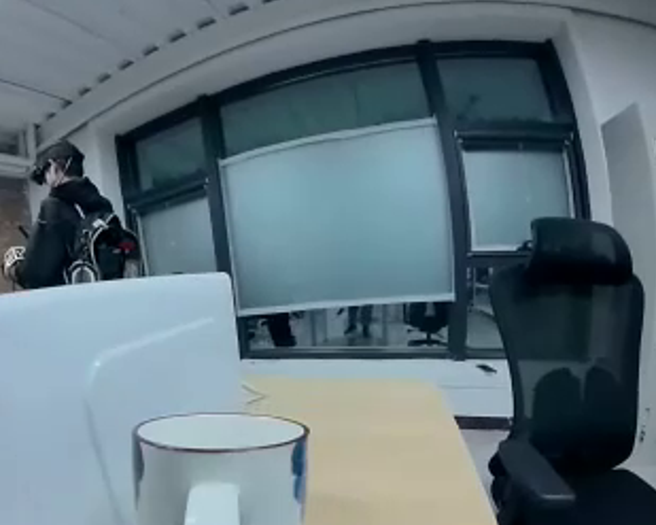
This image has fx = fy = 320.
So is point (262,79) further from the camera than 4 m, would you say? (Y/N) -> N.
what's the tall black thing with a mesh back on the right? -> it's an office chair with a headrest.
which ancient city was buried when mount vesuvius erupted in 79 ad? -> pompeii
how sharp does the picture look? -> a bit soft and blurry
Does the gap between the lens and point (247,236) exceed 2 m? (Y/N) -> Y.
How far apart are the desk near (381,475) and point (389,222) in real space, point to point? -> 2.24 m.
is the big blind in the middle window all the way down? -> no, there's a gap at the bottom
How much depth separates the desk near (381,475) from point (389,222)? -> 2.14 m.
